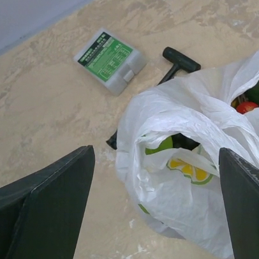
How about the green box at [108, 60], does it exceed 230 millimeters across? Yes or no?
No.
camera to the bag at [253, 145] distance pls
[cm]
23.7 centimeters.
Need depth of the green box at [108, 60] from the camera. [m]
0.485 meters.
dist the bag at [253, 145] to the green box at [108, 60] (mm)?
328 millimeters.
